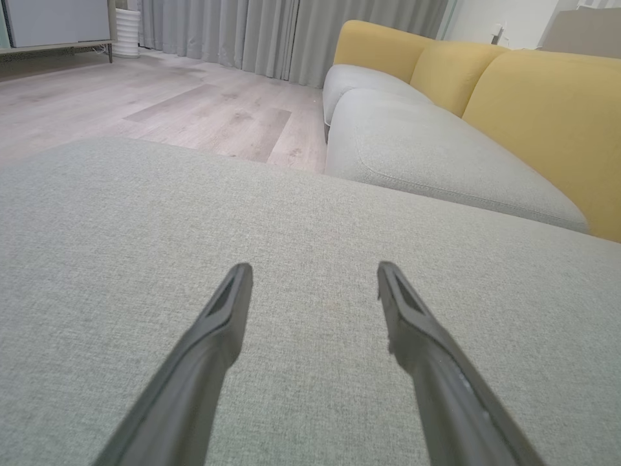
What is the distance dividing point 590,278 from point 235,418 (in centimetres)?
38.0

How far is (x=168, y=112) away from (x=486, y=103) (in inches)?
60.84

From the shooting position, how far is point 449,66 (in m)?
1.798

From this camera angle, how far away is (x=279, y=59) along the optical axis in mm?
3328

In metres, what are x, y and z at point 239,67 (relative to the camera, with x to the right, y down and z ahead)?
(-0.743, -1.737, 3.388)

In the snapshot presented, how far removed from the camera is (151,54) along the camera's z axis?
10.295ft

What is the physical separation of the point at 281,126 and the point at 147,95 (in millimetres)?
824

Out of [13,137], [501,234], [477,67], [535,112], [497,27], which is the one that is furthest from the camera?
[497,27]

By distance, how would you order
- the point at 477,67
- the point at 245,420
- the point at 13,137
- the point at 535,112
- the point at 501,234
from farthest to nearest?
the point at 477,67 → the point at 13,137 → the point at 535,112 → the point at 501,234 → the point at 245,420

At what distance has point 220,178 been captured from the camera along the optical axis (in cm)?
36.4

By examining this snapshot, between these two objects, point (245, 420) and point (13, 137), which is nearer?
point (245, 420)

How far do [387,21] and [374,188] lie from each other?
3.386 m

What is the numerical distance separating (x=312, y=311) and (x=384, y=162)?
0.501 metres

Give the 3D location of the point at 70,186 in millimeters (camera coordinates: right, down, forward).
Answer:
(-227, -44, 298)

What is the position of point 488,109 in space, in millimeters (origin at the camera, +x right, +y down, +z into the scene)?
(740, -513, 1317)

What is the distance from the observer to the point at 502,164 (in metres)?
0.759

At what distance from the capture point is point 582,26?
128.8 cm

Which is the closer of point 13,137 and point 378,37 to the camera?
point 13,137

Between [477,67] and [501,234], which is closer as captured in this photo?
[501,234]

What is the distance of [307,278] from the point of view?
0.792 ft

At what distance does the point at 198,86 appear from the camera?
237.2 centimetres

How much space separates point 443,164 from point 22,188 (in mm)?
678

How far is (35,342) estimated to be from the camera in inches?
6.55
